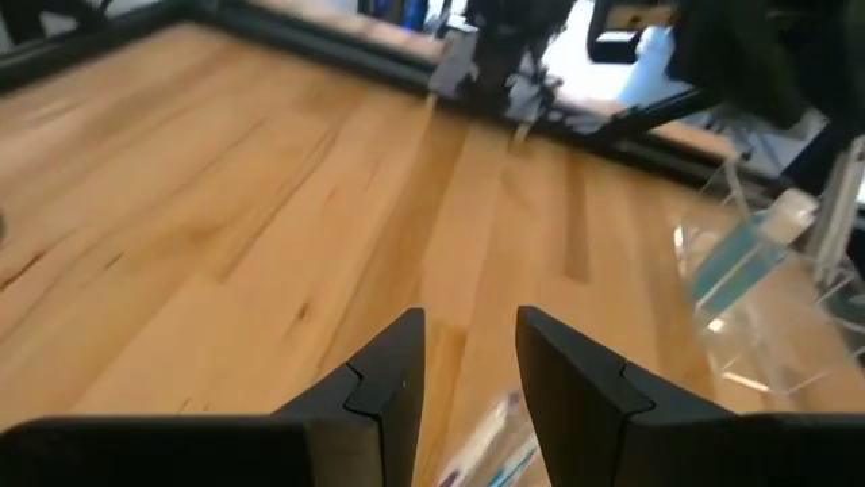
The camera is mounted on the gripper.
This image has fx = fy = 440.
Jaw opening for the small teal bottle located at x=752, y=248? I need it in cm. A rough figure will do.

About 4 cm across.

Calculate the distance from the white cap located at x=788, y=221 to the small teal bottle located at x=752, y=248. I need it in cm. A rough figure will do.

That's roughly 3 cm.

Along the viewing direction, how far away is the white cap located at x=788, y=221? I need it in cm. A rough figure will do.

30 cm from the camera.

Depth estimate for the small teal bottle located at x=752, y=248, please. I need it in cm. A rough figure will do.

31 cm from the camera.

